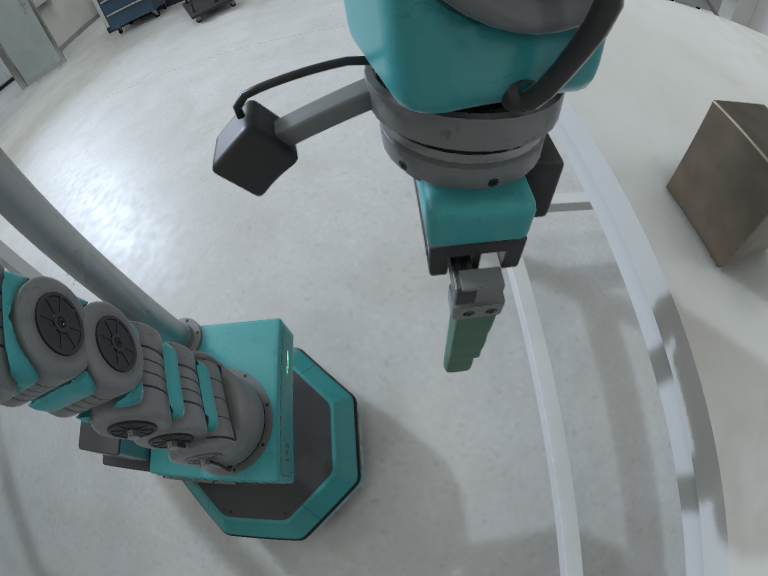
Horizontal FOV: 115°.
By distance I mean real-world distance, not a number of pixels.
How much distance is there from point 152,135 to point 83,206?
0.539 m

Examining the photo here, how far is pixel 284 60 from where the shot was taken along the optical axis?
75.20 inches

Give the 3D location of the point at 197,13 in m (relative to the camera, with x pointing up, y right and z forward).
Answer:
(2.491, -1.692, 2.553)

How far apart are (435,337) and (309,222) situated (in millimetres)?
581

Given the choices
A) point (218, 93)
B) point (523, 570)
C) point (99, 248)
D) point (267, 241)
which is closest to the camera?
point (523, 570)

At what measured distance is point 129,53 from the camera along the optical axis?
8.672 ft

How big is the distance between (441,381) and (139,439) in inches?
29.42

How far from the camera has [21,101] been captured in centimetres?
304.3

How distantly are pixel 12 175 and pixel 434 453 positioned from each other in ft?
3.166

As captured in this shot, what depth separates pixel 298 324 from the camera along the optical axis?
1084 mm

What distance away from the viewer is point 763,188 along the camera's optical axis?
0.446ft

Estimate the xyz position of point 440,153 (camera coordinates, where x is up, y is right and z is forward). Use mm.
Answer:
(43, 18, 115)

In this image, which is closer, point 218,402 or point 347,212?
point 218,402

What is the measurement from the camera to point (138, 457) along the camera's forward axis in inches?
20.45

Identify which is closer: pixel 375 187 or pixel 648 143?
pixel 648 143

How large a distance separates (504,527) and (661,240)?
83.3 centimetres

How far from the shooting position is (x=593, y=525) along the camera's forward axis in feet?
2.391

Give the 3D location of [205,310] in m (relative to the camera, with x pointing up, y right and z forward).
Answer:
(-0.072, -0.574, 1.138)

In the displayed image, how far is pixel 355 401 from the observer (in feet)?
2.774

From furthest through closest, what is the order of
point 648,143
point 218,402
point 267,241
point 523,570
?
1. point 267,241
2. point 523,570
3. point 218,402
4. point 648,143

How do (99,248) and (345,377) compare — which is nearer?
(345,377)

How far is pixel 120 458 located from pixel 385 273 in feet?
2.798

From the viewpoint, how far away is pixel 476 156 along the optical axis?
113 millimetres
